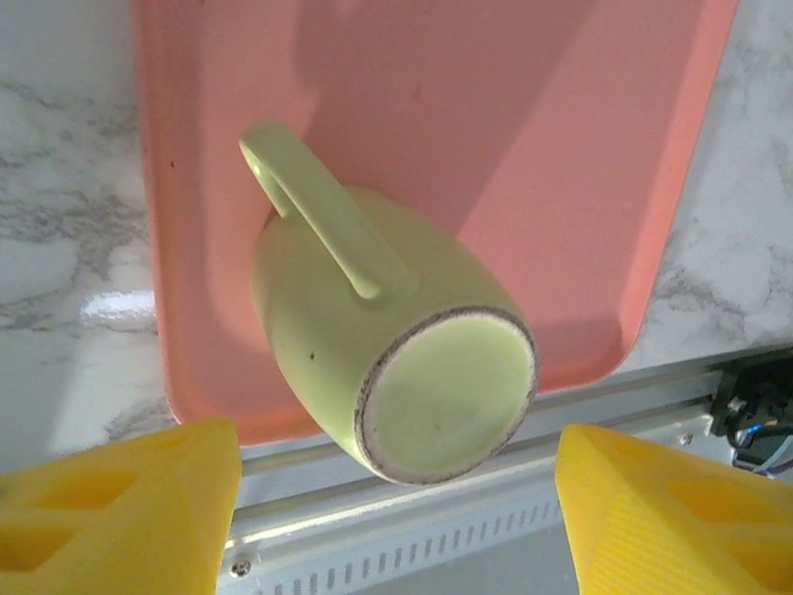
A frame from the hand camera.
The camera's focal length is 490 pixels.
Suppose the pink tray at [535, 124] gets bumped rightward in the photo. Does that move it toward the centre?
no
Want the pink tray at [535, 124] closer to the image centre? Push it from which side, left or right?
right
